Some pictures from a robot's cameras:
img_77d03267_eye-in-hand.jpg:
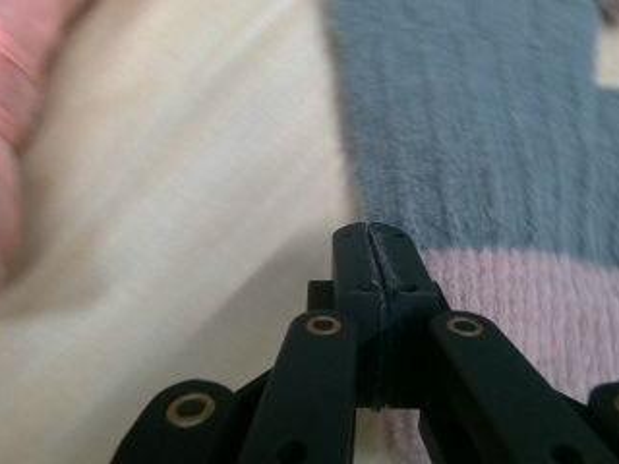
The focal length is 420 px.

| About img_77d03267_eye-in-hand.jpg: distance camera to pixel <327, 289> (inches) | 3.5 |
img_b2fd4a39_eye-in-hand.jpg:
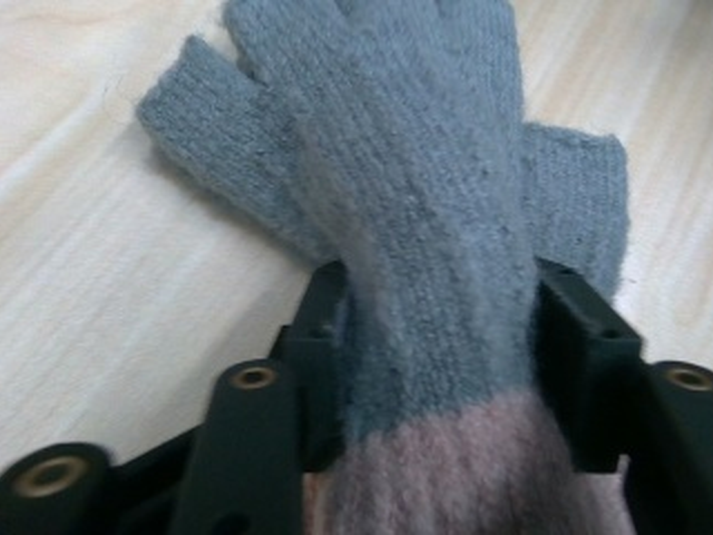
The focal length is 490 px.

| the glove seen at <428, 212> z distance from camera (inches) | 3.2 |
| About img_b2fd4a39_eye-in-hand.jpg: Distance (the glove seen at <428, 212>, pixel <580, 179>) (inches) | 2.2 |
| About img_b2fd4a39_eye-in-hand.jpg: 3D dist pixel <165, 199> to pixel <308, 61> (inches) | 1.9 |
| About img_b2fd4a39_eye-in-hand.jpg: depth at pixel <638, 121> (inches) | 5.6 |
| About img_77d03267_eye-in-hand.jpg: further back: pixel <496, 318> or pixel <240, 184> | pixel <240, 184> |
